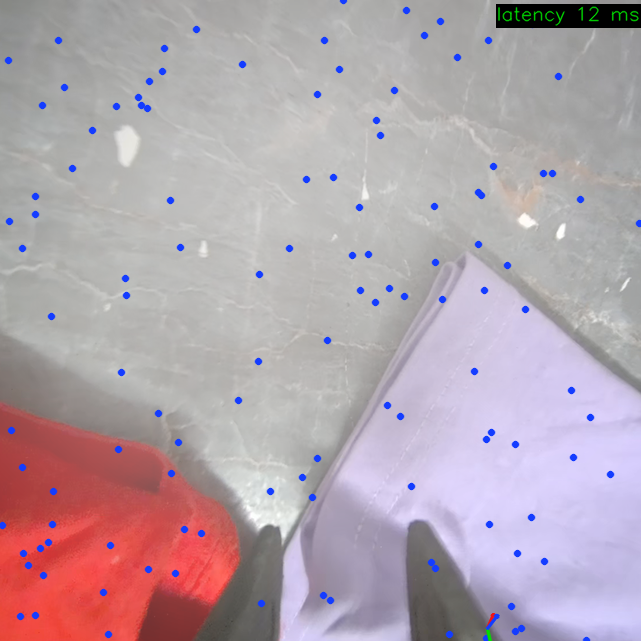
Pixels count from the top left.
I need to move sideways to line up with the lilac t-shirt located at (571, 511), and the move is 9 centimetres to the right.
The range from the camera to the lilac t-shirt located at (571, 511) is 15 centimetres.
